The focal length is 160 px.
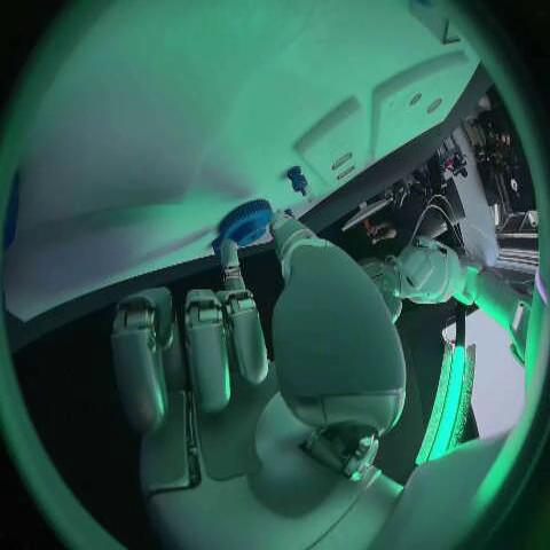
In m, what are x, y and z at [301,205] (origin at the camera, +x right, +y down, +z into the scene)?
(0.047, -0.083, 0.223)

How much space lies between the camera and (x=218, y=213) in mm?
127

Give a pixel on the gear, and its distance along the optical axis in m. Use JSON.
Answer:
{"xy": [243, 218], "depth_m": 0.137}

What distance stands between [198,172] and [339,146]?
0.107 meters

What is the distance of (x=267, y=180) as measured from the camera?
0.120m

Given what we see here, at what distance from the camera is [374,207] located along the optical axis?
1205mm

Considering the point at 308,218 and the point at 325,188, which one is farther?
the point at 308,218

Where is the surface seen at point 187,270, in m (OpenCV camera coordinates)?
(-0.146, -0.005, 0.247)

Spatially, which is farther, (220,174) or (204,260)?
(204,260)

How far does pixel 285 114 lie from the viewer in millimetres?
63

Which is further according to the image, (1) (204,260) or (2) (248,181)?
(1) (204,260)

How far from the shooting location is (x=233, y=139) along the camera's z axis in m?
0.064

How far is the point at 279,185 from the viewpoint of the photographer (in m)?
0.137

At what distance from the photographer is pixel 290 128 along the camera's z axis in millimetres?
76

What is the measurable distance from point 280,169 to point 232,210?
0.052 m

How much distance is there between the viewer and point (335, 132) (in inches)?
3.31

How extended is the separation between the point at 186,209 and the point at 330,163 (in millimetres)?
127

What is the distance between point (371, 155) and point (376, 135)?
0.160 ft
